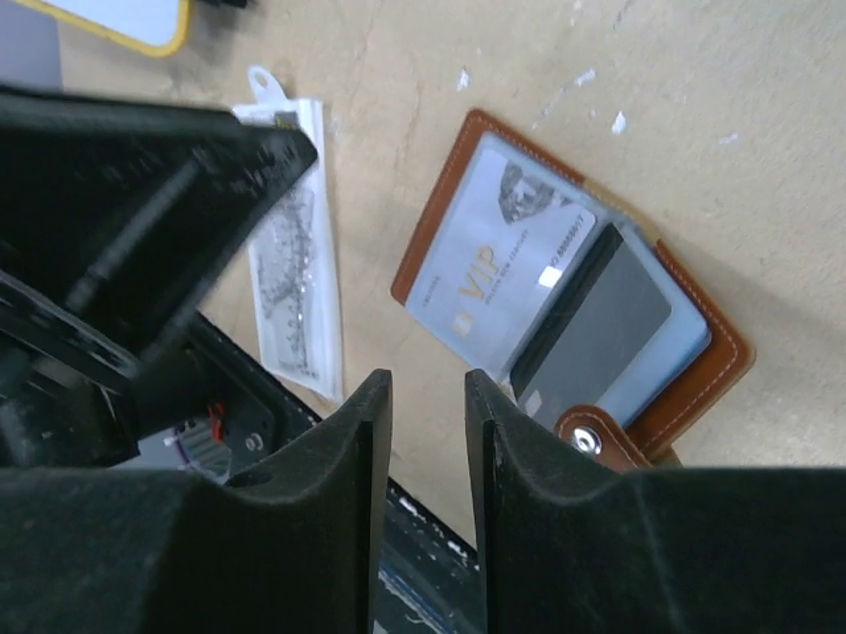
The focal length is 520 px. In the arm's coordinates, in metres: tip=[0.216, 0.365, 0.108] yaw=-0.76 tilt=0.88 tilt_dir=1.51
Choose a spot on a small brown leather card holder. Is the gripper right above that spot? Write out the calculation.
Small brown leather card holder: pixel (721, 370)
Spot straight below the gripper: (552, 320)
Gap right in the image ≈ 0.067 m
Gap up in the image ≈ 0.003 m
Image right, in the arm's axes = (cos(yaw), sin(yaw)) = (cos(-0.76), sin(-0.76)) = (0.725, -0.689)
Image up, in the arm's axes = (-sin(yaw), cos(yaw)) = (0.689, 0.725)
Move = gap right * image right + gap up * image up = 0.067 * (0.725, -0.689) + 0.003 * (0.689, 0.725) = (0.051, -0.044) m
Target = tip + move = (0.216, 0.365) + (0.051, -0.044) = (0.267, 0.321) m
Length of the move = sqrt(0.051^2 + (-0.044)^2) = 0.067 m
Lined up (within 0.02 m)? 0.067 >= 0.02, so no
